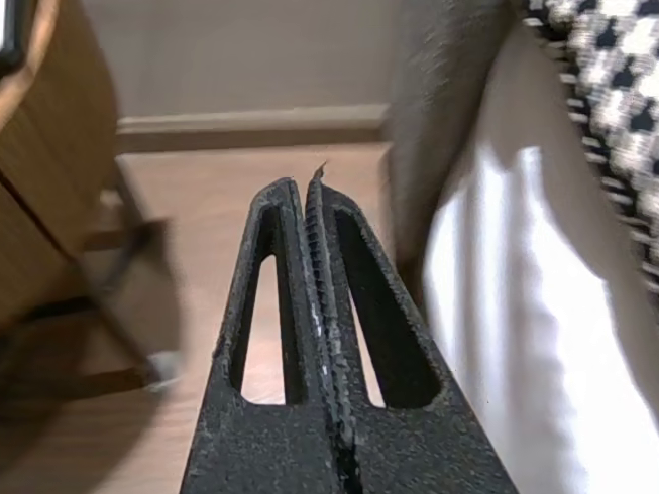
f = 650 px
Let me know whether the floor seen at (209, 178) is farther from the camera than 0.72 metres.
[A] No
[B] Yes
B
Let me know whether the spot at (122, 438) is farther from the camera than 1 metre.
[A] Yes
[B] No
B
Let me know whether the spot at (105, 449) is farther from the camera than 1.4 metres.
[A] Yes
[B] No
B
Let me know whether the spot at (132, 324) is farther from the camera than 0.5 metres.
[A] Yes
[B] No
A
Let me know whether the spot at (39, 436) is farther from the camera than 0.6 metres.
[A] No
[B] Yes
B
Let me know whether the spot at (143, 172) is farther from the camera than 2 metres.
[A] No
[B] Yes
A
What is the distance between the camera and the spot at (122, 258)?
[A] 0.958 metres
[B] 1.835 metres
A
How far off is the spot at (120, 284) from whoever took this picture?
[A] 1.881 metres
[B] 0.956 metres
[C] 0.486 metres
B
